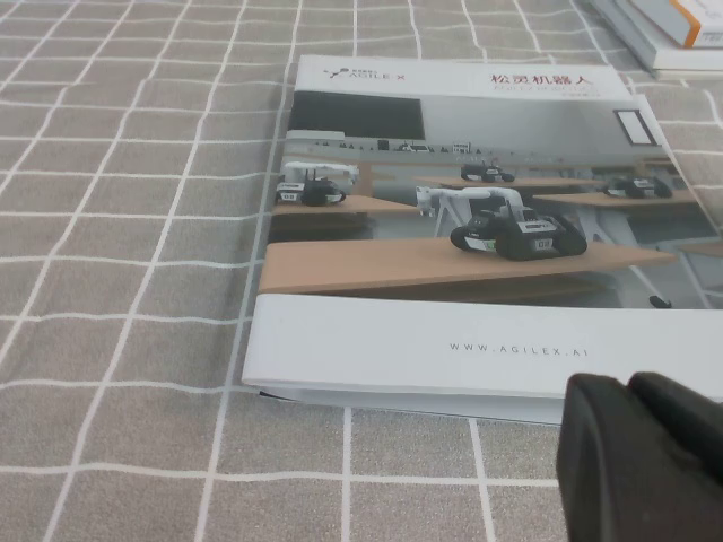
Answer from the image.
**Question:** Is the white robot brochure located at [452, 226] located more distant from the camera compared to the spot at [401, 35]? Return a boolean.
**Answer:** False

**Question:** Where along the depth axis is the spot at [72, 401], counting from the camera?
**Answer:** Approximately 10.8 inches.

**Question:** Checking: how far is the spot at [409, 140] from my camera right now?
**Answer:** Approximately 14.6 inches.

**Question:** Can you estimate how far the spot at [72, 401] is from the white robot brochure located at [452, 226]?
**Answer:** Approximately 6.9 inches.

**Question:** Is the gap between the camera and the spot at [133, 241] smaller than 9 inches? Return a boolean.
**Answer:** False

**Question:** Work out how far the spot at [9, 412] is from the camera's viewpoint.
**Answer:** Approximately 10.6 inches.

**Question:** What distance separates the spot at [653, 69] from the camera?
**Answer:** Approximately 18.6 inches.

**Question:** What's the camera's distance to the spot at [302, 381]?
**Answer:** Approximately 9.7 inches.

